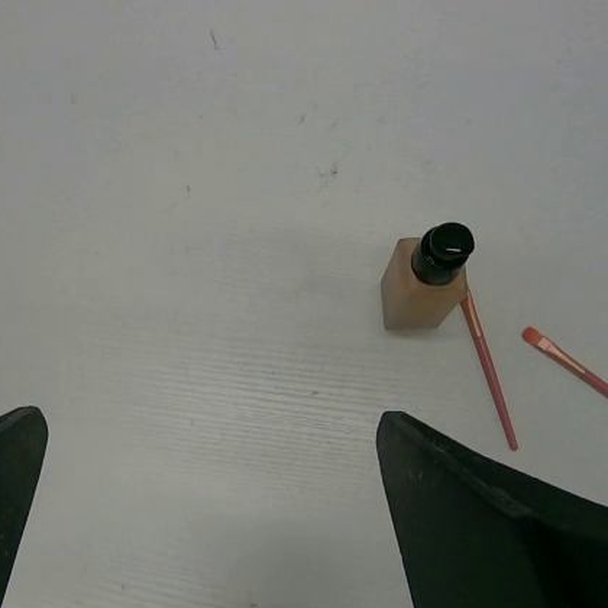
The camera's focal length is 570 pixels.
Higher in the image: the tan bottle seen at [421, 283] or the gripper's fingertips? the tan bottle seen at [421, 283]
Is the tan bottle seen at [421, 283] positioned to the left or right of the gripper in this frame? right
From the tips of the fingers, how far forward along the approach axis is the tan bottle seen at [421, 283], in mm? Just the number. 117
